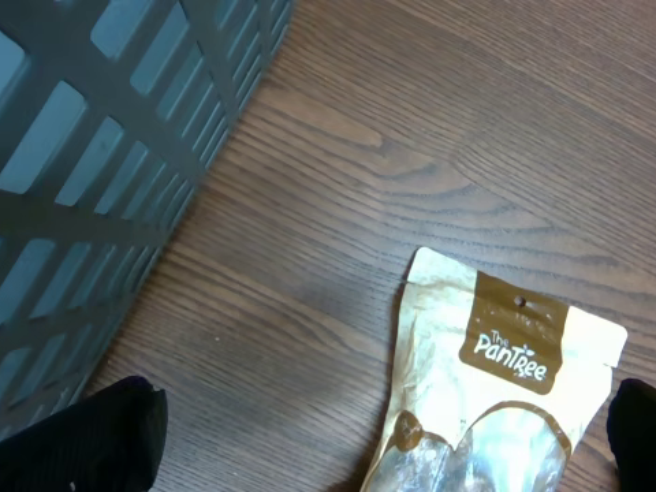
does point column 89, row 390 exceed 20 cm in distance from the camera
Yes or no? Yes
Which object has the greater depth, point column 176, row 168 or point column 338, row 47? point column 338, row 47
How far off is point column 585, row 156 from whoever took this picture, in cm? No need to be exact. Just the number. 30
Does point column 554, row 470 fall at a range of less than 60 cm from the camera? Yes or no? Yes
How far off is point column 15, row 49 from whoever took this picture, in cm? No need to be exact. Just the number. 9
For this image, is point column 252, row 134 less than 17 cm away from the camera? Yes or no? No
